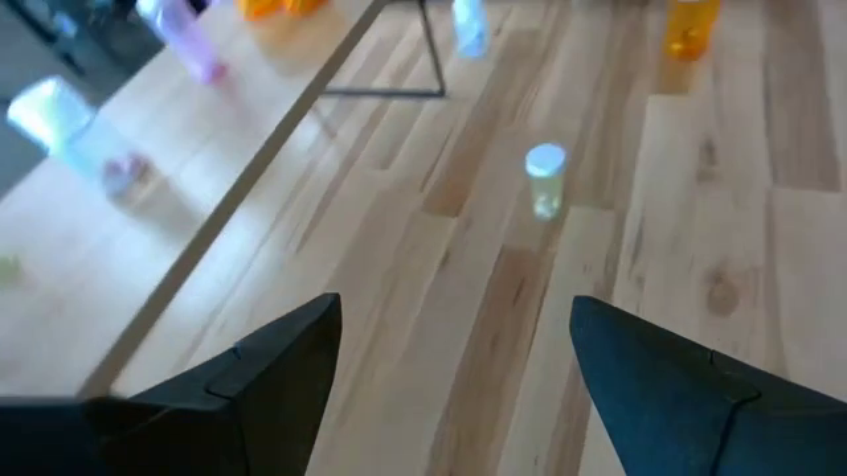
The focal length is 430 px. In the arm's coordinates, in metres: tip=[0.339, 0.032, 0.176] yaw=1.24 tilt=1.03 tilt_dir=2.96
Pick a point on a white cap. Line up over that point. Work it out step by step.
White cap: pixel (548, 156)
Spot straight below the gripper: (526, 463)
Gap right in the image ≈ 0.048 m
Gap up in the image ≈ 0.184 m
Image right, in the arm's axes = (cos(yaw), sin(yaw)) = (cos(1.24), sin(1.24)) = (0.325, 0.946)
Image up, in the arm's axes = (-sin(yaw), cos(yaw)) = (-0.946, 0.325)
Move = gap right × image right + gap up × image up = 0.048 × (0.325, 0.946) + 0.184 × (-0.946, 0.325) = (-0.158, 0.105) m
Target = tip + move = (0.339, 0.032) + (-0.158, 0.105) = (0.181, 0.137) m
Distance to move = √((-0.158)² + 0.105²) = 0.190 m
Lined up before moving (within 0.02 m)? 0.190 ≥ 0.02, so no
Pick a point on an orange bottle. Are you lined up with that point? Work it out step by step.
Orange bottle: pixel (690, 21)
Spot straight below the gripper: (526, 463)
Gap right in the image ≈ 0.205 m
Gap up in the image ≈ 0.348 m
Image right, in the arm's axes = (cos(yaw), sin(yaw)) = (cos(1.24), sin(1.24)) = (0.325, 0.946)
Image up, in the arm's axes = (-sin(yaw), cos(yaw)) = (-0.946, 0.325)
Move = gap right × image right + gap up × image up = 0.205 × (0.325, 0.946) + 0.348 × (-0.946, 0.325) = (-0.263, 0.307) m
Target = tip + move = (0.339, 0.032) + (-0.263, 0.307) = (0.076, 0.339) m
Distance to move = √((-0.263)² + 0.307²) = 0.404 m
Lined up (within 0.02 m)? 0.404 ≥ 0.02, so no
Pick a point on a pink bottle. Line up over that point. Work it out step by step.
Pink bottle: pixel (201, 61)
Spot straight below the gripper: (526, 463)
Gap right in the image ≈ -0.187 m
Gap up in the image ≈ 0.247 m
Image right, in the arm's axes = (cos(yaw), sin(yaw)) = (cos(1.24), sin(1.24)) = (0.325, 0.946)
Image up, in the arm's axes = (-sin(yaw), cos(yaw)) = (-0.946, 0.325)
Move = gap right × image right + gap up × image up = -0.187 × (0.325, 0.946) + 0.247 × (-0.946, 0.325) = (-0.294, -0.097) m
Target = tip + move = (0.339, 0.032) + (-0.294, -0.097) = (0.045, -0.065) m
Distance to move = √((-0.294)² + (-0.097)²) = 0.310 m
Lined up before moving (within 0.02 m)? 0.310 ≥ 0.02, so no
